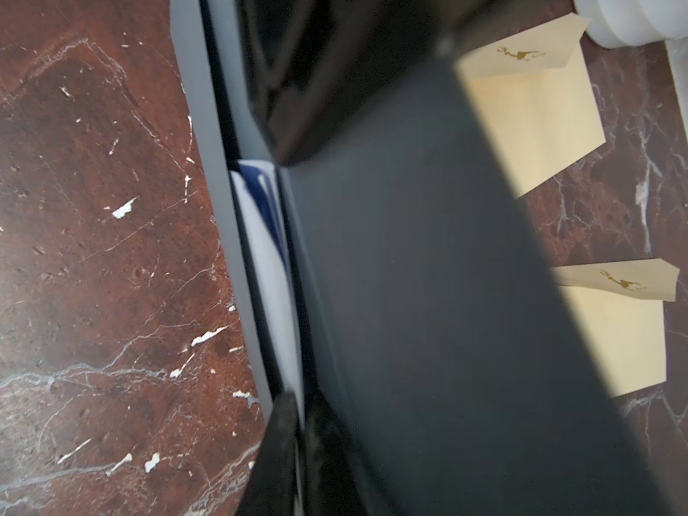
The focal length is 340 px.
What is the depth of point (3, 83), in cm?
15.2
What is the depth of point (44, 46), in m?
0.158
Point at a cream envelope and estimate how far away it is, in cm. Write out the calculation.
Pixel: (524, 76)
Opposite edges: (516, 34), (576, 160)
Size in the image = sqrt((576 - 516)**2 + (160 - 34)**2) = 140 px
True size ~ 11.3 cm
Distance = focal length * true size / size in the image = 340 * 11.3 / 140 = 27.4 cm
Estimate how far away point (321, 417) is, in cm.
7.4
